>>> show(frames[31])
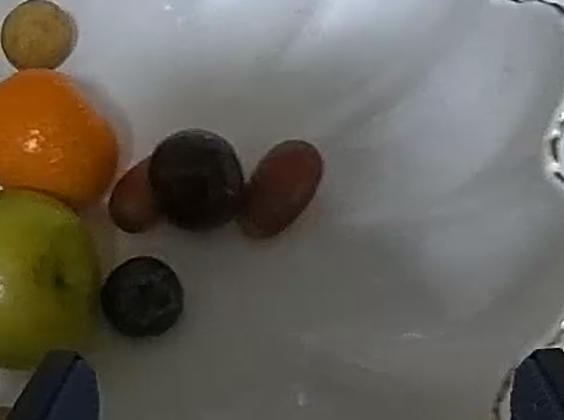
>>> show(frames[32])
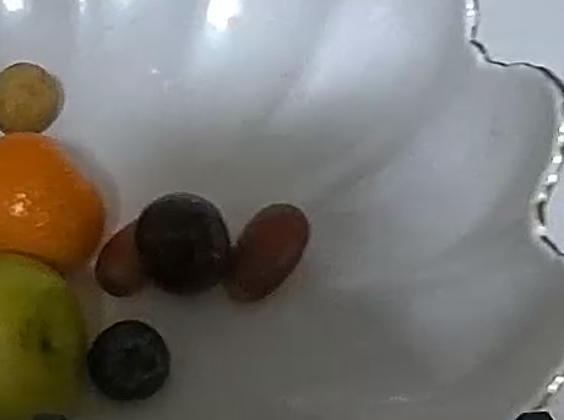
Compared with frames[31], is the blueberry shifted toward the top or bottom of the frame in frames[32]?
bottom
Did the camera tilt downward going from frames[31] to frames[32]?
no
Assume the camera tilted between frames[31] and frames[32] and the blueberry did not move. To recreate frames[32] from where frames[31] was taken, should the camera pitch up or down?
up
